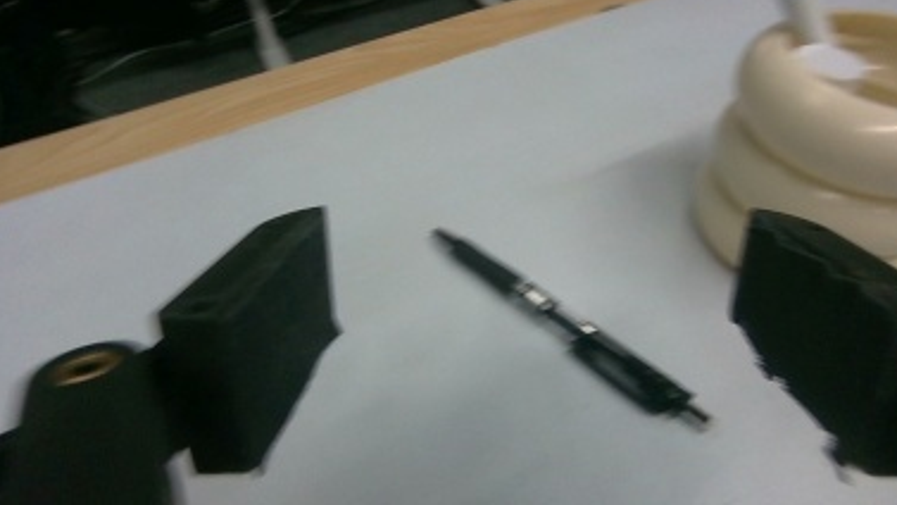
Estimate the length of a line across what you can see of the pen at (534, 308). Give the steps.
Real span ≈ 14.4 cm
Edge pixels: (437, 240), (702, 426)
Apparent span = √((702 - 437)² + (426 - 240)²) = 324 px
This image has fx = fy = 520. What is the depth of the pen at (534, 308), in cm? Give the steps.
Distance = focal length × real span / apparent span = 520 × 14.4 / 324 = 23.1 cm
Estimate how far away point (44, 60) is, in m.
1.42
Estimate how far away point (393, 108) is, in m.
0.35
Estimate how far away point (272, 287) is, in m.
0.07
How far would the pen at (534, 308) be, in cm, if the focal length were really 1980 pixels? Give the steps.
Distance = focal length × real span / apparent span = 1980 × 14.4 / 324 = 88.0 cm
